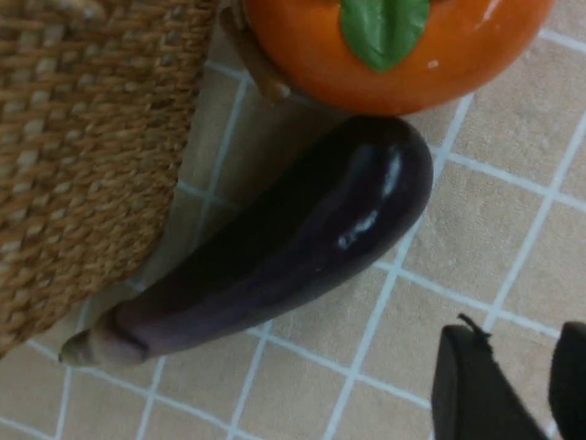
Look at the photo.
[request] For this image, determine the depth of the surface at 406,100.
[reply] 15 centimeters
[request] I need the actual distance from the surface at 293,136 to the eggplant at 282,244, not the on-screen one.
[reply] 6 centimeters
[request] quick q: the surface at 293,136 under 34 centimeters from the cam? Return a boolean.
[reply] True
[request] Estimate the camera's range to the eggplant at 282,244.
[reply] 17 centimeters
